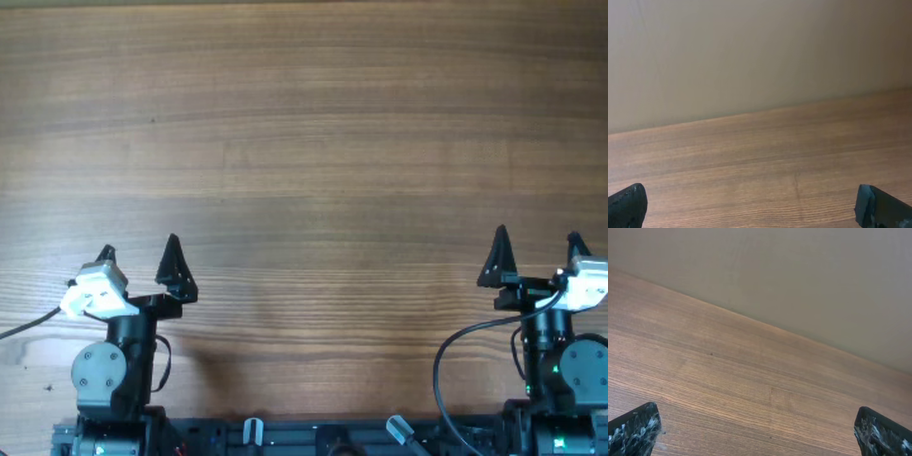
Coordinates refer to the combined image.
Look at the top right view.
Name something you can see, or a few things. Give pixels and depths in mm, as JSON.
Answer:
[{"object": "plain beige wall", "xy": [742, 53], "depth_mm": 582}]

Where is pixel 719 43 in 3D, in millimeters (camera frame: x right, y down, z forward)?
(-105, -181, 566)

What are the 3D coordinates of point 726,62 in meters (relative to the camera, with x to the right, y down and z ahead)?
(-0.089, -0.137, 0.588)

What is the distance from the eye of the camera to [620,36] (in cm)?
54.0

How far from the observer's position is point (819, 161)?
400 mm

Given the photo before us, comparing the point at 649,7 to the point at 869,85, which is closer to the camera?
the point at 649,7

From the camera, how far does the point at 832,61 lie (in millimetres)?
608

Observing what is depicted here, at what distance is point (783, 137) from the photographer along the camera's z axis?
49.1 cm

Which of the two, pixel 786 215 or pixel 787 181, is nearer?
pixel 786 215

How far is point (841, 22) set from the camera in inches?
22.35

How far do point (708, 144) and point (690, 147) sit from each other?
1.70 inches

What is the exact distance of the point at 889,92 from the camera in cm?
63.3

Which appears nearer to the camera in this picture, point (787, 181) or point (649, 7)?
point (787, 181)

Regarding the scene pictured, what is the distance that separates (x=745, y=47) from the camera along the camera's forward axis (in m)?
0.576

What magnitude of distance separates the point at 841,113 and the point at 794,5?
0.951 feet

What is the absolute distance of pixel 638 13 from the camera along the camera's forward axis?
522mm

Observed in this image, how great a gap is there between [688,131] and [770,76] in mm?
267

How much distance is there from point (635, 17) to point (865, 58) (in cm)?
60.1
